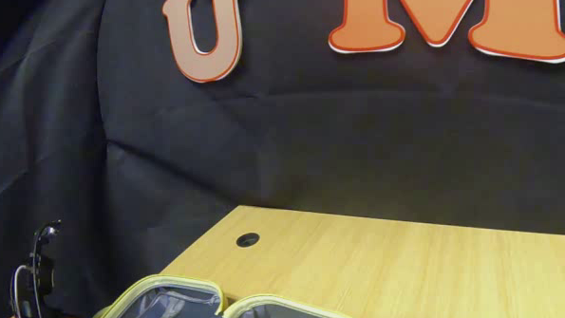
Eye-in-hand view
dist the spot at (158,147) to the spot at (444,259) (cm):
70
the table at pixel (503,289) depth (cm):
34
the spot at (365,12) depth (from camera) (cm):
43
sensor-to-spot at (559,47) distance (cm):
30
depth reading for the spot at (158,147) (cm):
75
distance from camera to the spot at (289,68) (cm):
53
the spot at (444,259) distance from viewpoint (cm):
44
